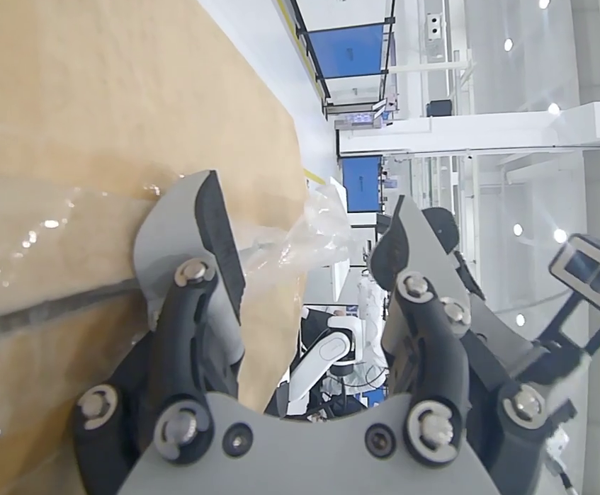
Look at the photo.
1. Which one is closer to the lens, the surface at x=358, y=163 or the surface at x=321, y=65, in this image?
the surface at x=321, y=65
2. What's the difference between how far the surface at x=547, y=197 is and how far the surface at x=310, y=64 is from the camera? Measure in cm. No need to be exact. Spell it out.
two hundred two centimetres
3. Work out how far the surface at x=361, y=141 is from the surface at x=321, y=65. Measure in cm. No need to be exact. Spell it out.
two hundred fifty centimetres
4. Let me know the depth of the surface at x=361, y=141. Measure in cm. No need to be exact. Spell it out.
six hundred sixty-eight centimetres
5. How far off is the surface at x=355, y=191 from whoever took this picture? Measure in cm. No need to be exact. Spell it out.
seven hundred twenty-two centimetres
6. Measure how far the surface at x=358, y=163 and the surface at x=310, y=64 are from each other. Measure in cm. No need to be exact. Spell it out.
three hundred one centimetres
